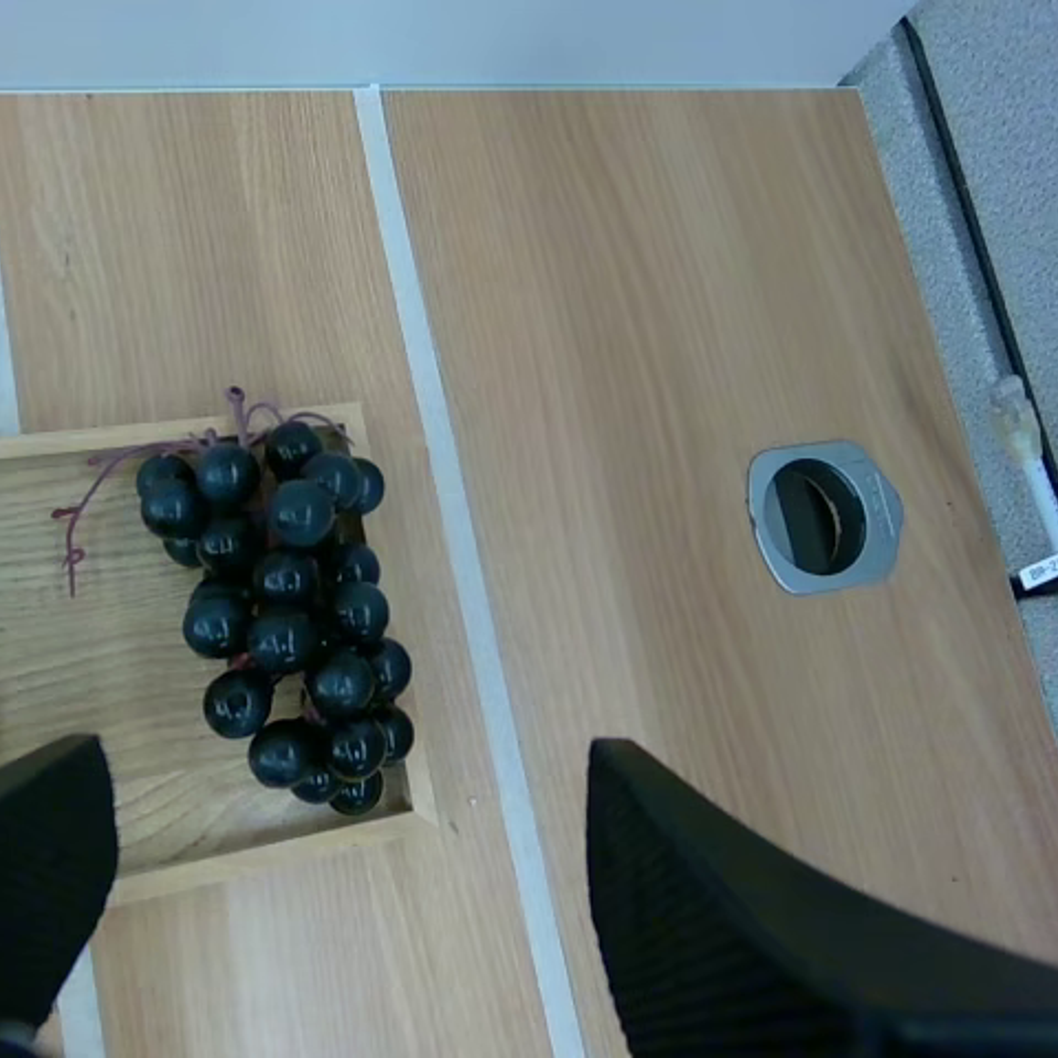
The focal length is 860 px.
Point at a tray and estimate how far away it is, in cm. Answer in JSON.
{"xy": [7, 666], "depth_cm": 29.2}
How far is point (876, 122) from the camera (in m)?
0.441
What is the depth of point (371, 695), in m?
0.261
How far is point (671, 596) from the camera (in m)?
0.367
